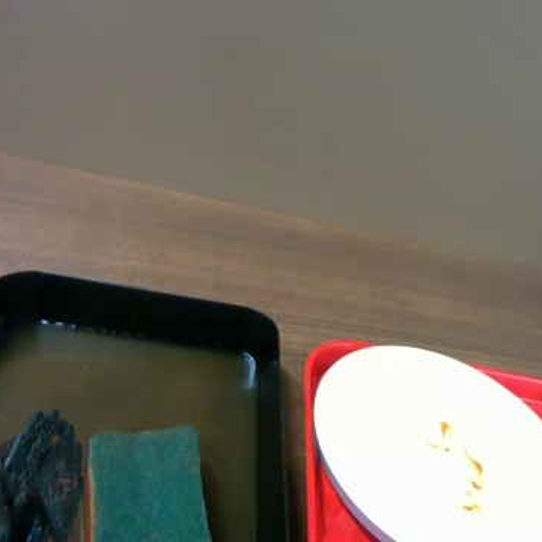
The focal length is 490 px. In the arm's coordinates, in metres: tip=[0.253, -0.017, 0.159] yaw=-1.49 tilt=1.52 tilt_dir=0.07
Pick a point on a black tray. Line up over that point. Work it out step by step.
Black tray: at (65, 316)
Spot straight below the gripper: below the image
Offset right in the image ≈ -0.137 m
Offset up in the image ≈ 0.212 m
Image right, in the arm's axes = (cos(yaw), sin(yaw)) = (cos(-1.49), sin(-1.49)) = (0.081, -0.997)
Image up, in the arm's axes = (-sin(yaw), cos(yaw)) = (0.997, 0.081)
Move = offset right × image right + offset up × image up = -0.137 × (0.081, -0.997) + 0.212 × (0.997, 0.081) = (0.200, 0.154) m
Goal = tip + move = (0.253, -0.017) + (0.200, 0.154) = (0.453, 0.137) m
Length of the move = √(0.200² + 0.154²) = 0.252 m
Lined up already (within 0.02 m)? 0.252 ≥ 0.02, so no
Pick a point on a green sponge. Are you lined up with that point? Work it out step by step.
Green sponge: at (145, 490)
Spot straight below the gripper: below the image
Offset right in the image ≈ -0.044 m
Offset up in the image ≈ 0.082 m
Image right, in the arm's axes = (cos(yaw), sin(yaw)) = (cos(-1.49), sin(-1.49)) = (0.081, -0.997)
Image up, in the arm's axes = (-sin(yaw), cos(yaw)) = (0.997, 0.081)
Move = offset right × image right + offset up × image up = -0.044 × (0.081, -0.997) + 0.082 × (0.997, 0.081) = (0.078, 0.051) m
Goal = tip + move = (0.253, -0.017) + (0.078, 0.051) = (0.331, 0.034) m
Length of the move = √(0.078² + 0.051²) = 0.093 m
Lined up (within 0.02 m)? 0.093 ≥ 0.02, so no
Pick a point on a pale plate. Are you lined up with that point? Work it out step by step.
Pale plate: at (396, 390)
Spot straight below the gripper: below the image
Offset right in the image ≈ 0.108 m
Offset up in the image ≈ 0.215 m
Image right, in the arm's axes = (cos(yaw), sin(yaw)) = (cos(-1.49), sin(-1.49)) = (0.081, -0.997)
Image up, in the arm's axes = (-sin(yaw), cos(yaw)) = (0.997, 0.081)
Move = offset right × image right + offset up × image up = 0.108 × (0.081, -0.997) + 0.215 × (0.997, 0.081) = (0.223, -0.090) m
Goal = tip + move = (0.253, -0.017) + (0.223, -0.090) = (0.476, -0.107) m
Length of the move = √(0.223² + (-0.090)²) = 0.240 m
Lined up (within 0.02 m)? 0.240 ≥ 0.02, so no
